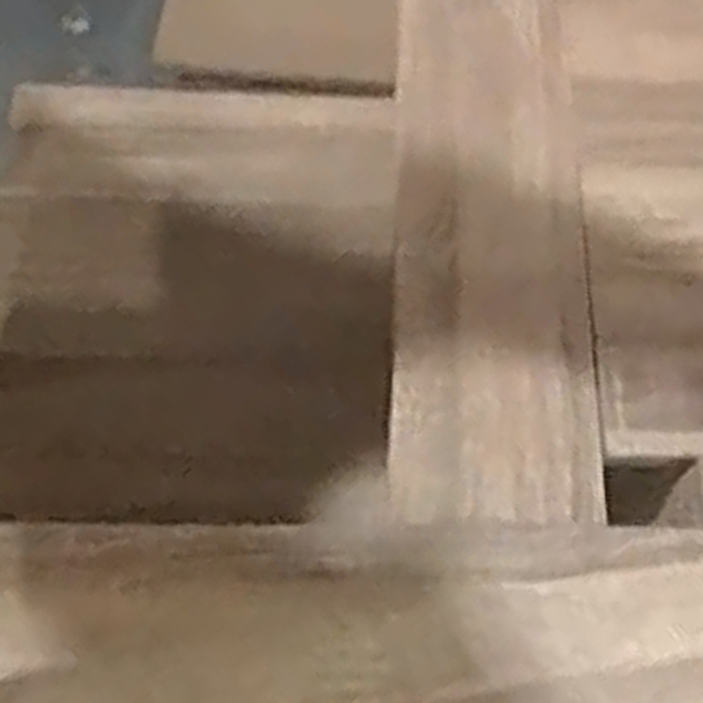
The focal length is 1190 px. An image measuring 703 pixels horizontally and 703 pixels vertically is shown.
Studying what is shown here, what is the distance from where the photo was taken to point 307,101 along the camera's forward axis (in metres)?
1.233

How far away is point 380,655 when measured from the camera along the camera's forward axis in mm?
481

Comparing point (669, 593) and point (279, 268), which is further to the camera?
point (279, 268)

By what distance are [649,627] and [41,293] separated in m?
0.804

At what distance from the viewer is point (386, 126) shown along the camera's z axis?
1.216 metres

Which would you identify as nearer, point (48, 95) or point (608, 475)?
point (608, 475)

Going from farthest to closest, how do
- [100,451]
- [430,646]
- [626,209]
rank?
[100,451] > [626,209] > [430,646]

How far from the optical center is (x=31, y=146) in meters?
1.232

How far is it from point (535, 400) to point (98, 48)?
4.337ft

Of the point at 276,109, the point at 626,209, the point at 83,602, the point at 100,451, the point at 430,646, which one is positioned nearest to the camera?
the point at 430,646

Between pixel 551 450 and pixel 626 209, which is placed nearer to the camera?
pixel 551 450

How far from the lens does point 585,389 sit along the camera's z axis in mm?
793

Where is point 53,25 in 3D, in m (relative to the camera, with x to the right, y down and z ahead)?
(-0.466, -0.515, 1.898)

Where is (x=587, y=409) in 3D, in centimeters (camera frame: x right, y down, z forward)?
(15.8, 3.9, 78.8)

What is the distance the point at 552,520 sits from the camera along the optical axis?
0.756 metres

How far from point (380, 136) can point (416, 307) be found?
42.3 cm

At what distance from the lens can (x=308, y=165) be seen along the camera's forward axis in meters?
1.198

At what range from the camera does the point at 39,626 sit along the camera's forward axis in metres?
0.736

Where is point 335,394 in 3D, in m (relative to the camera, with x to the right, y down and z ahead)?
(-0.012, 0.035, 1.032)

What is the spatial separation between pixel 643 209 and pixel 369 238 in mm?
338

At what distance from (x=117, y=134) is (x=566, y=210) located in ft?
1.757

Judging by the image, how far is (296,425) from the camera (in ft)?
3.377

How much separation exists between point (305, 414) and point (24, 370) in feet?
0.873
